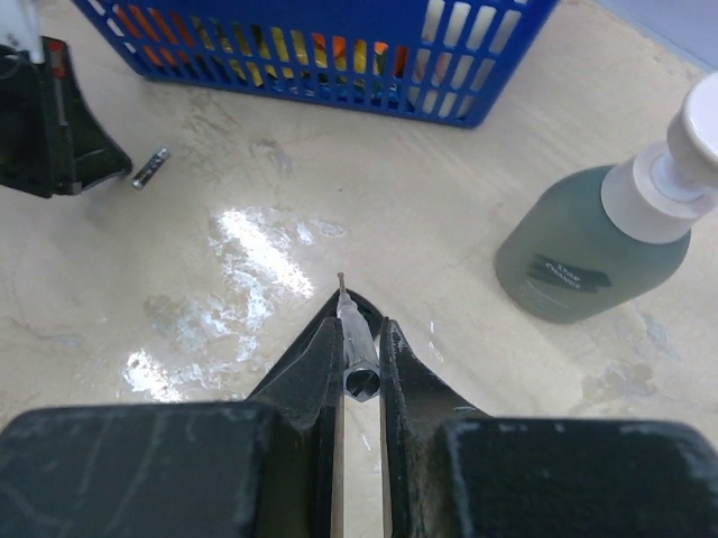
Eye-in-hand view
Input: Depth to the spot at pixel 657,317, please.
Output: around 34.9 cm
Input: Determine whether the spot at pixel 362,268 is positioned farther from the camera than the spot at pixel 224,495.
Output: yep
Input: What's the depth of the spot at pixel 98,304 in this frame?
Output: around 34.6 cm
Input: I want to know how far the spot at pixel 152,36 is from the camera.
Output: around 35.1 cm
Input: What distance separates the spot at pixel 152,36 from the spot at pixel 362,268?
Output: around 25.3 cm
